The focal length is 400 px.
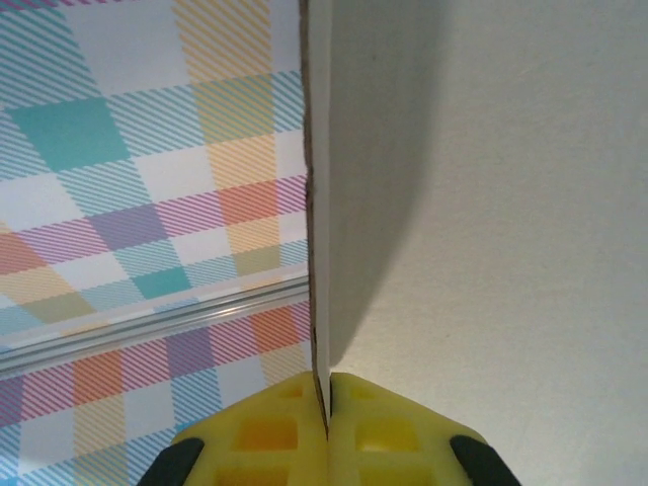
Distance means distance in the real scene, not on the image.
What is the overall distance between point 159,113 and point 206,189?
0.140m

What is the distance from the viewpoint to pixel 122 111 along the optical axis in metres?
0.423

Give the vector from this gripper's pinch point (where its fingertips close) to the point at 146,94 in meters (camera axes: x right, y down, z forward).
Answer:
(-0.183, -0.192, 0.322)

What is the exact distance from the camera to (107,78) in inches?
15.28

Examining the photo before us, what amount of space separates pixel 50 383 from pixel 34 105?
23.39 inches

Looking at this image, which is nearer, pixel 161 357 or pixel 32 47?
pixel 32 47

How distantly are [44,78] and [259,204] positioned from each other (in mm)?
314

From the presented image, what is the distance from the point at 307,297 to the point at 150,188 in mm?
441

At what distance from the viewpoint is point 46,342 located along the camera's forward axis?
0.764 metres

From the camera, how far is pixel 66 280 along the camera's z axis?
63.4 centimetres

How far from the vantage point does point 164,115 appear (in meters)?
0.442

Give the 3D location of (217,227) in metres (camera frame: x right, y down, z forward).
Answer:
(-0.164, -0.027, 0.639)

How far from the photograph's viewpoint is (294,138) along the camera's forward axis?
0.527 m

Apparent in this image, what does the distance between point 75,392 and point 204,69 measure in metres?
0.669

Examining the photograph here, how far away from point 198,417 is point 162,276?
0.893 feet

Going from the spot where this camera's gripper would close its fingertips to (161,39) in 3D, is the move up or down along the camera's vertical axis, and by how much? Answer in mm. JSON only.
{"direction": "up", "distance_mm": 228}

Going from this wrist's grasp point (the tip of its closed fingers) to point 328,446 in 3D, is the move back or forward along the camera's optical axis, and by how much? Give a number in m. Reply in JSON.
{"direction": "back", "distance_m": 0.031}

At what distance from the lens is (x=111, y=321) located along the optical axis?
0.782m

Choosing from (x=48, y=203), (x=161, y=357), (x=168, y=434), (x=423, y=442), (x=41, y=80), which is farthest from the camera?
(x=161, y=357)

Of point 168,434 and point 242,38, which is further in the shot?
point 168,434

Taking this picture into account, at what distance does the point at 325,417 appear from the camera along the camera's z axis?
0.230 ft

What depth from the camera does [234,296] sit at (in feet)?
2.763

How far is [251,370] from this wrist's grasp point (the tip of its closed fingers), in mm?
742

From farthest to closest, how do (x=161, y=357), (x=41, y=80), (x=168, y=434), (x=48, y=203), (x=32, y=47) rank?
(x=161, y=357) > (x=168, y=434) > (x=48, y=203) > (x=41, y=80) > (x=32, y=47)

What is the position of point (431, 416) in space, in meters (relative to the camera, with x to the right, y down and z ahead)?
(0.020, 0.030, 0.070)

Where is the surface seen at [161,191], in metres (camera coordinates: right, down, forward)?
(-0.214, -0.071, 0.538)
